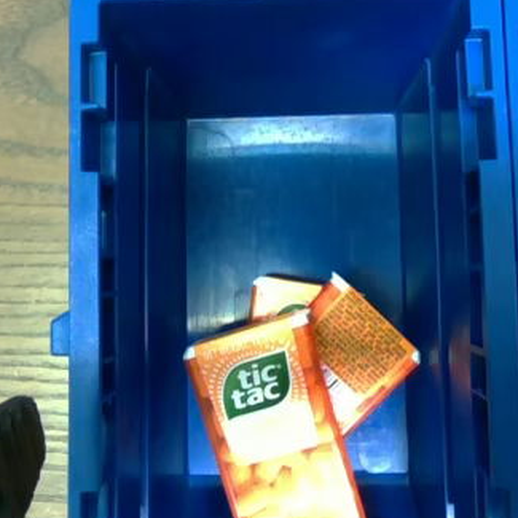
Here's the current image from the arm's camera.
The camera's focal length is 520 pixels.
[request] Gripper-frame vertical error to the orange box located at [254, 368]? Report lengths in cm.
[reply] down 2.2
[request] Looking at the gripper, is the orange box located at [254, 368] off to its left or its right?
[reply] left
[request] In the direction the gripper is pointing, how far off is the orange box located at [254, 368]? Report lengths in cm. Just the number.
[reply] 4.4
